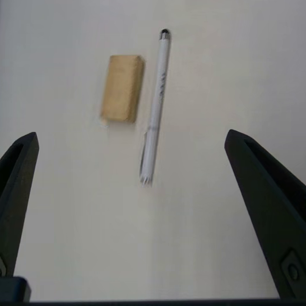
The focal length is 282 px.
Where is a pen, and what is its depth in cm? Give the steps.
Location: (154, 106)
Opposite edges: (145, 184), (166, 29)
Apparent size = √((166 - 145)² + (184 - 29)²) = 156 px
True size ≈ 14.9 cm
Depth = focal length · true size / apparent size = 282 · 14.9 / 156 = 26.9 cm
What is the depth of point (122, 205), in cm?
26.8
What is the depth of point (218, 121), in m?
0.239
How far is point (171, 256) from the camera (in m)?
0.244
